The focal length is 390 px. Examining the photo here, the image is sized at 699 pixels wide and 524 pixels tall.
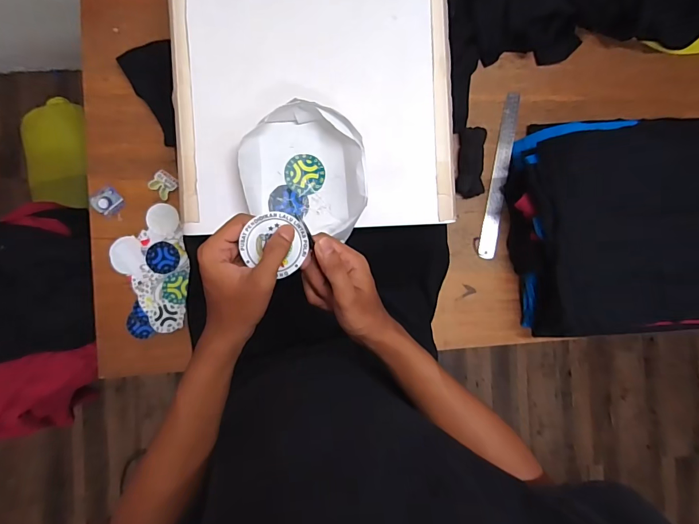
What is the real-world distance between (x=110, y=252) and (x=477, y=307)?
2.237 ft

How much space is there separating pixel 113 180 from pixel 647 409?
206.6 centimetres

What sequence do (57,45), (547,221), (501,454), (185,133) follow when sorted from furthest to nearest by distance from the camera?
(57,45), (547,221), (185,133), (501,454)

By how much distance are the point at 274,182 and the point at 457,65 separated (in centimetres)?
44.7

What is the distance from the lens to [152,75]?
662mm

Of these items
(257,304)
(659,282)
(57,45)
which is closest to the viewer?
(257,304)

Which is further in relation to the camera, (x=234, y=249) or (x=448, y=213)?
(x=448, y=213)

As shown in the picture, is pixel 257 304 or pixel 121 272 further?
pixel 121 272

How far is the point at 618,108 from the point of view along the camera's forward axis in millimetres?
788

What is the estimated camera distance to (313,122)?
0.54 metres

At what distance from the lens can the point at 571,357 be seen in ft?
5.28

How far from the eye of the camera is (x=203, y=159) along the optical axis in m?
0.54

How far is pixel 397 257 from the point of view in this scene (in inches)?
28.09

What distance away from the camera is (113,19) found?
0.67 meters

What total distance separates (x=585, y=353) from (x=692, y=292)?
998 millimetres

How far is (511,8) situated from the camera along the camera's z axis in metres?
0.68

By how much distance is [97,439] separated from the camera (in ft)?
4.59

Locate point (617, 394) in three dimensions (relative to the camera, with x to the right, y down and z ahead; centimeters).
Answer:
(109.9, 54.1, 164.6)

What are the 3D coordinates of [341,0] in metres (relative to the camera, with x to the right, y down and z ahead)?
(-0.012, -0.380, 0.550)

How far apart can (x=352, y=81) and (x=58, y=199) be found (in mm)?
1209

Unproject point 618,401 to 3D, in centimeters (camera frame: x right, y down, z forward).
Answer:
(110.7, 57.3, 165.2)

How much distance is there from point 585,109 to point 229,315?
31.46 inches

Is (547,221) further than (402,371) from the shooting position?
Yes
